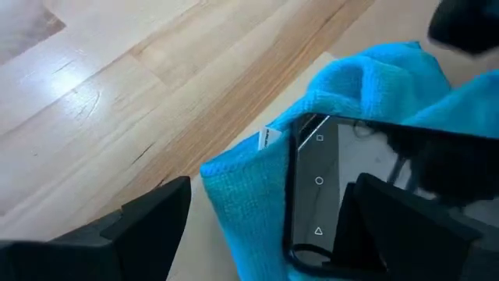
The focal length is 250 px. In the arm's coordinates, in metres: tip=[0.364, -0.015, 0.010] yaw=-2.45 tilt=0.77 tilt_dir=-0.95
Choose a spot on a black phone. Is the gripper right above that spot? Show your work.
Black phone: at (320, 183)
Going straight down, the gripper lands at: (273, 189)
Error right in the image ≈ 0.022 m
Error up in the image ≈ 0.003 m
Image right, in the arm's axes = (cos(yaw), sin(yaw)) = (cos(-2.45), sin(-2.45)) = (-0.770, -0.638)
Image up, in the arm's axes = (-sin(yaw), cos(yaw)) = (0.638, -0.770)
Move = error right · image right + error up · image up = 0.022 · (-0.770, -0.638) + 0.003 · (0.638, -0.770) = (-0.015, -0.016) m
New position = tip + move = (0.364, -0.015) + (-0.015, -0.016) = (0.349, -0.031) m
Length of the move = √((-0.015)² + (-0.016)²) = 0.022 m
Lined up (within 0.02 m)? 0.022 ≥ 0.02, so no
